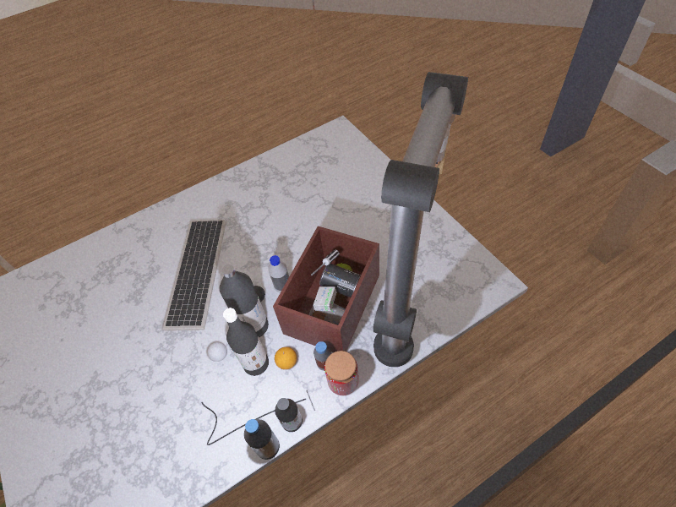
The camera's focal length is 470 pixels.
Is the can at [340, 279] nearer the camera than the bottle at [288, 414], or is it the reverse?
It looks like the bottle is nearer.
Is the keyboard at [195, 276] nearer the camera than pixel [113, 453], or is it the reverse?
It looks like pixel [113, 453] is nearer.
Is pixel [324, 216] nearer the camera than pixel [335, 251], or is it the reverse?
It looks like pixel [335, 251] is nearer.
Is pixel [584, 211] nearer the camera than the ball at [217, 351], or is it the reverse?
It looks like the ball at [217, 351] is nearer.
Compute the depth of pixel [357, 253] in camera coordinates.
1.45m or so.
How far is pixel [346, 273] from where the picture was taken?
Depth: 1.38m.
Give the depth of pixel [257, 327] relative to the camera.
1.38m from the camera.
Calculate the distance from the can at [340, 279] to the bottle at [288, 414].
My estimate is 0.40m.
